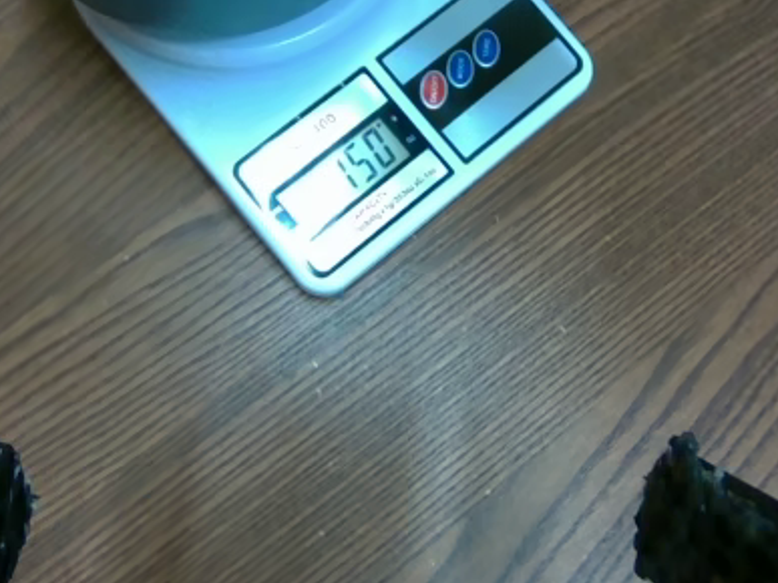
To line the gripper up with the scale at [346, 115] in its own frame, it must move 7 mm up.
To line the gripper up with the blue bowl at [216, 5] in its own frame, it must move 53 mm up.
